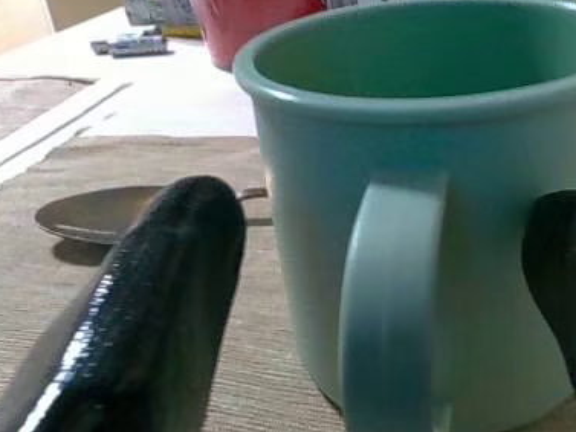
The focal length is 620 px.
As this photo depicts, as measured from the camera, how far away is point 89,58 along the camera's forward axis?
0.501 meters

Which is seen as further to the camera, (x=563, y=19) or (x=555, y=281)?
(x=563, y=19)

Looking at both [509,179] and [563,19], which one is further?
[563,19]

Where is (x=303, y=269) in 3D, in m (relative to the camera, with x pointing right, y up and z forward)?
(0.003, -0.011, 0.129)

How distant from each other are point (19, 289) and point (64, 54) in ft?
1.193

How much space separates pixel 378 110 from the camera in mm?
93

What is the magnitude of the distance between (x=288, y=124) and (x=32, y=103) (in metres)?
0.338

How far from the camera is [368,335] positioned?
83 mm

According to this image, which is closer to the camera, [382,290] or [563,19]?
[382,290]

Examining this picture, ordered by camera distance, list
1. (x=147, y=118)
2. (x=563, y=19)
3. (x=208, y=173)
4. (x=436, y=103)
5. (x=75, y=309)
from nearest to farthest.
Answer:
1. (x=75, y=309)
2. (x=436, y=103)
3. (x=563, y=19)
4. (x=208, y=173)
5. (x=147, y=118)

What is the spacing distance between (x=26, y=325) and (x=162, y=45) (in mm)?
335

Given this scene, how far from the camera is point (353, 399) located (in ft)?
0.280

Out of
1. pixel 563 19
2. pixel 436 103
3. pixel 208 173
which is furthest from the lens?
pixel 208 173

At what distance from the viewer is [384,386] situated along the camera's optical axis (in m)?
0.082

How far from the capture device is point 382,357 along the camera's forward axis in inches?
3.22

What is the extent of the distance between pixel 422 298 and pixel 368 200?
0.060 ft

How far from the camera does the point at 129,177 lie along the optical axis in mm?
282

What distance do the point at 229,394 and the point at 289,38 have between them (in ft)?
0.291

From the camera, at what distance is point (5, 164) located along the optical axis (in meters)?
0.318

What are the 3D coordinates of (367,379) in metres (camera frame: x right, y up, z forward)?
(0.011, -0.022, 0.083)

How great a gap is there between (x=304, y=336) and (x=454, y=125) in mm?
71

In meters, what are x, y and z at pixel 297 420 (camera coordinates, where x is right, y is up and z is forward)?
(0.002, -0.047, 0.148)

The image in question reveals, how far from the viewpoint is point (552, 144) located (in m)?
0.094
